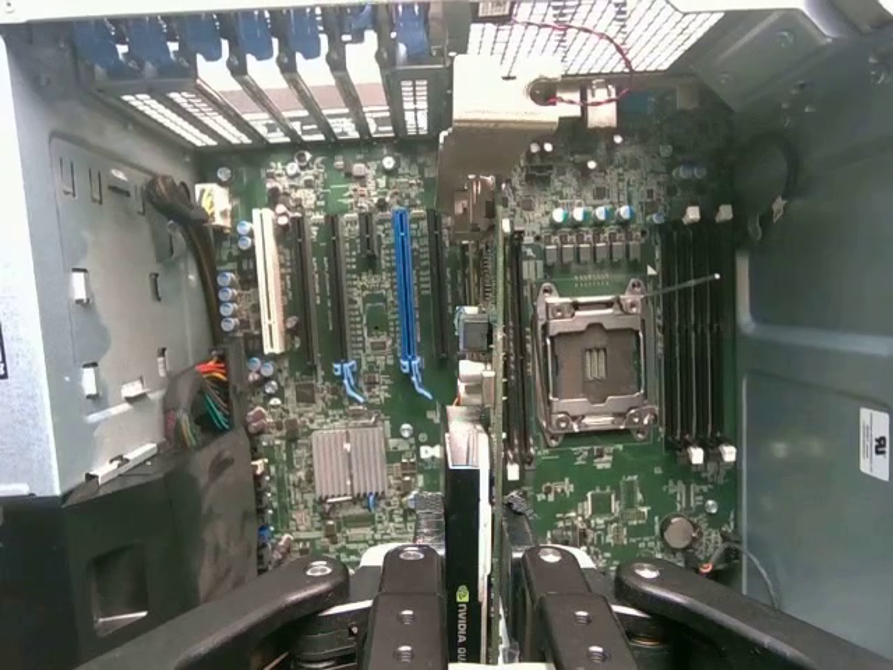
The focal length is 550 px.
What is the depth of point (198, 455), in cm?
26.1
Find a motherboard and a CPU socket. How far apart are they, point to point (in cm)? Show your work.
Motherboard: pixel (360, 300), depth ≈ 34.0 cm
CPU socket: pixel (593, 359), depth ≈ 34.4 cm
Difference across the image ≈ 15.0 cm
Depth difference = 34.4 - 34.0 = 0.4 cm
Straight-line distance = √(difference across the image² + depth difference²) = √(15.0² + 0.4²) = 15.0 cm
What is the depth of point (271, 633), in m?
0.089
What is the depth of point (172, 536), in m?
0.233
